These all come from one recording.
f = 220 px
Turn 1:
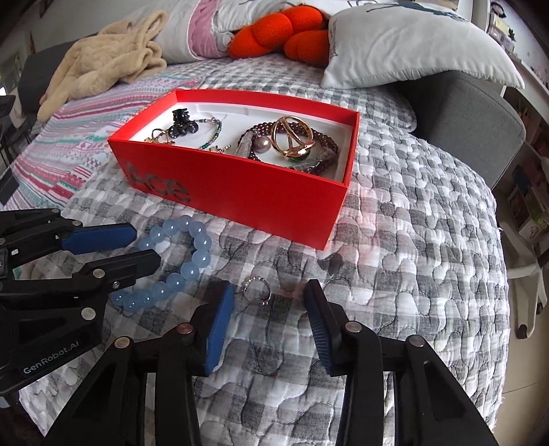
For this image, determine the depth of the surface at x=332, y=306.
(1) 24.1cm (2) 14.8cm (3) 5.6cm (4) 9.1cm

4

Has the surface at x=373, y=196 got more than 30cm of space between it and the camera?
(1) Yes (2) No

2

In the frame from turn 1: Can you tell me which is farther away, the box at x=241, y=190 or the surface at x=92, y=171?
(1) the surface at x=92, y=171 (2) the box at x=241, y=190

1

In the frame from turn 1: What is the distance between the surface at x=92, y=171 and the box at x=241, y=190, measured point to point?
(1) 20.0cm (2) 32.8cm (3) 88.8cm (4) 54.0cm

2

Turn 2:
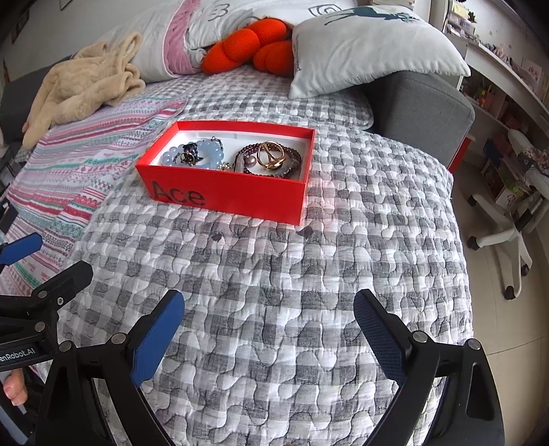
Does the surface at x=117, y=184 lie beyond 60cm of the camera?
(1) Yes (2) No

2

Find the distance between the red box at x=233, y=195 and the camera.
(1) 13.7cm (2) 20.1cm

2

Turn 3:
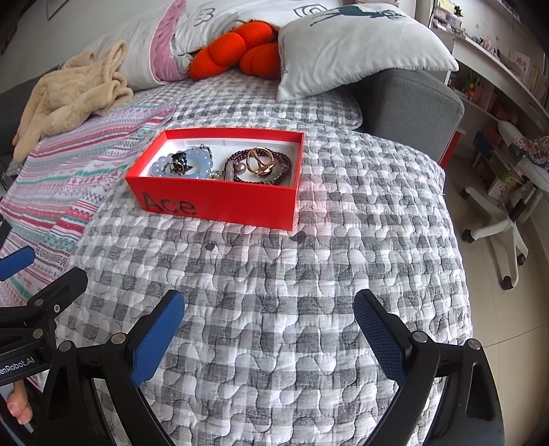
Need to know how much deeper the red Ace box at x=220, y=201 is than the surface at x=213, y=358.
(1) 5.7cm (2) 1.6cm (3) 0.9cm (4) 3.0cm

1

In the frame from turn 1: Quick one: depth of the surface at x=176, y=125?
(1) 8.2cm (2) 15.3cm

2

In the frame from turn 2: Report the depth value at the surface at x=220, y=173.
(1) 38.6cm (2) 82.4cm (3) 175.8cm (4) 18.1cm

4

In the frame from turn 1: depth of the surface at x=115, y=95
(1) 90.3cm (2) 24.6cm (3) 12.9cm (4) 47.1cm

4

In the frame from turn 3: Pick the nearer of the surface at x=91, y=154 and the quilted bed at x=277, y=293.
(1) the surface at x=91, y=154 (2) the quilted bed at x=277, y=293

2

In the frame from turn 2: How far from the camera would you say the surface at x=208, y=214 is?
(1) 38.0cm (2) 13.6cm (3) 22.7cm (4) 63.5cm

3

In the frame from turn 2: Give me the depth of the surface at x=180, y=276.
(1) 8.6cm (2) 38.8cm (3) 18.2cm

3

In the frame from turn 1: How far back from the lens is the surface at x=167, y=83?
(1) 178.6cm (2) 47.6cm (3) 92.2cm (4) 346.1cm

2

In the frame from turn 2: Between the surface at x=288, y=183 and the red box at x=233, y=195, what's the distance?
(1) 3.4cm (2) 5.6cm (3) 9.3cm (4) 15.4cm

2

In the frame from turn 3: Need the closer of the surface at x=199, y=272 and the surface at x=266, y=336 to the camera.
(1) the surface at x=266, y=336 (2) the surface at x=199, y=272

1

